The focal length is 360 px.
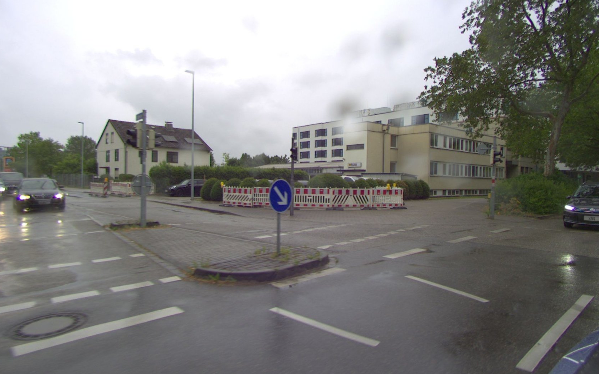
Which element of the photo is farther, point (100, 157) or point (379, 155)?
point (100, 157)

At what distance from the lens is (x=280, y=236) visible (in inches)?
379

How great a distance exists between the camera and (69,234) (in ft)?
30.1

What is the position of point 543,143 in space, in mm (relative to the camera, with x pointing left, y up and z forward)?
(-21856, 3765, 32468)

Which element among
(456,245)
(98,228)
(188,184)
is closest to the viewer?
(456,245)

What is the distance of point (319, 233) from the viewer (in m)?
10.2

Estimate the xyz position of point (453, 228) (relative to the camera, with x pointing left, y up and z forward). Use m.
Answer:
(-5.09, -1.31, 11.93)

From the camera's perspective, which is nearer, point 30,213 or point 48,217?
point 48,217

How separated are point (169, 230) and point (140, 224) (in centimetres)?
156

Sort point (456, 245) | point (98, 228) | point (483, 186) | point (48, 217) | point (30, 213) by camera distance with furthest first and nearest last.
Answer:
point (483, 186) → point (30, 213) → point (48, 217) → point (98, 228) → point (456, 245)

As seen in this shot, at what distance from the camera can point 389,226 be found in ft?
39.4

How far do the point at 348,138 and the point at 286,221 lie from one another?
25303 mm

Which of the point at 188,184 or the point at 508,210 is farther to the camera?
the point at 188,184

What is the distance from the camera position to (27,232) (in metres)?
9.51

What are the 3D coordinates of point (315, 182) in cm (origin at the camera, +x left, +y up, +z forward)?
(-94, 29, 2117)

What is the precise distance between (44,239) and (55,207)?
9684 mm

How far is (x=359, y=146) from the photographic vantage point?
38397 mm

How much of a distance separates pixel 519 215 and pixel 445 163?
22441 millimetres

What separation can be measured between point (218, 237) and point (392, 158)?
103 feet

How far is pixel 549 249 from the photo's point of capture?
26.6 feet

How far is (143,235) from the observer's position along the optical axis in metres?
8.97

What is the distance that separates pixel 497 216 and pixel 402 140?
22.9 meters

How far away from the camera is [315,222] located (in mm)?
12848
